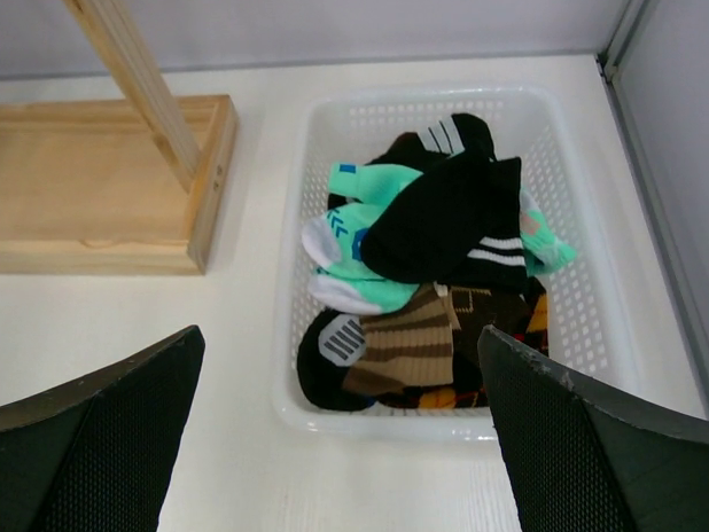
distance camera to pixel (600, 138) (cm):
56
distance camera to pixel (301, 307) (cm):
38
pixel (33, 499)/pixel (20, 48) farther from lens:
pixel (20, 48)
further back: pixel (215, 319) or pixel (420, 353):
pixel (215, 319)
